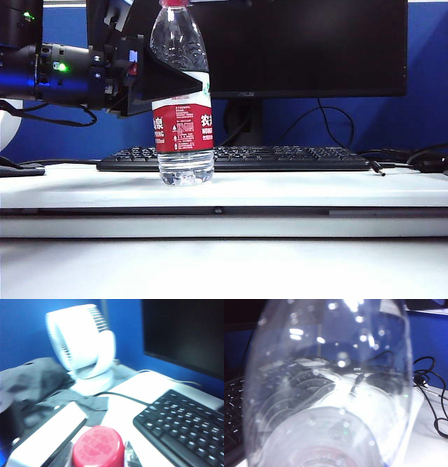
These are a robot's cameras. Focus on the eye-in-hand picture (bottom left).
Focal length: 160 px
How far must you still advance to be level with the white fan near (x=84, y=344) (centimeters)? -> About 39.1 cm.
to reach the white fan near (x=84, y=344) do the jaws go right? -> nope
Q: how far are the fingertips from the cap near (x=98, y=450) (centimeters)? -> Around 1.1 cm to the cap near (x=98, y=450).
